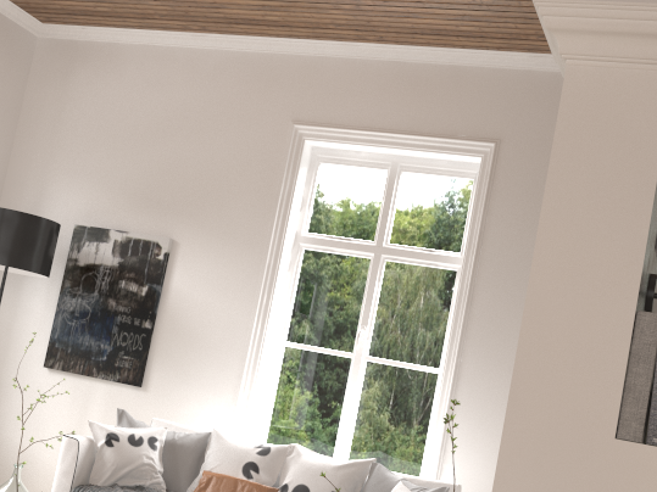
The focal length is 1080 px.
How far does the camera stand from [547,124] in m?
5.88

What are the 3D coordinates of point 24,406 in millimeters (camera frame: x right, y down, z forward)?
(-1878, 991, 6592)

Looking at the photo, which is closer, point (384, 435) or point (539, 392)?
point (539, 392)

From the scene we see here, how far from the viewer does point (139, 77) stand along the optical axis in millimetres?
6792

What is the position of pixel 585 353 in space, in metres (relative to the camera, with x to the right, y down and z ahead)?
(0.54, 0.23, 2.30)

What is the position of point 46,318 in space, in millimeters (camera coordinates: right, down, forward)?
(-1757, 452, 6668)

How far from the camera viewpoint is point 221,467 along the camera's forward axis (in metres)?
5.30

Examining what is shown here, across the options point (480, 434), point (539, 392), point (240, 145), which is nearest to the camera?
point (539, 392)

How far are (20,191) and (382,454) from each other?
2.89m

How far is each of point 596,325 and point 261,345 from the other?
4.02 m

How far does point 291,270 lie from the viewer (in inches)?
251

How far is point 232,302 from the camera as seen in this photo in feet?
20.6

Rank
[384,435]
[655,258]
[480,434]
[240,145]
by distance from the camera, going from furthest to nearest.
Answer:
[240,145], [384,435], [480,434], [655,258]

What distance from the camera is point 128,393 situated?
6.38 metres

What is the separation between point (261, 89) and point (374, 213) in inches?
40.2

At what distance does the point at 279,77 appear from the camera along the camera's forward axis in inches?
255

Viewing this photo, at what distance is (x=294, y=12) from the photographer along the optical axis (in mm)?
5974

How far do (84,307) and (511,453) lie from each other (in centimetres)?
464

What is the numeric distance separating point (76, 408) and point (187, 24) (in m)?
2.42

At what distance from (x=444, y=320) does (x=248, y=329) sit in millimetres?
1122

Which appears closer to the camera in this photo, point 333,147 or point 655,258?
point 655,258

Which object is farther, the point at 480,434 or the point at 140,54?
the point at 140,54

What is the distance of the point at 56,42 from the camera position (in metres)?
7.05
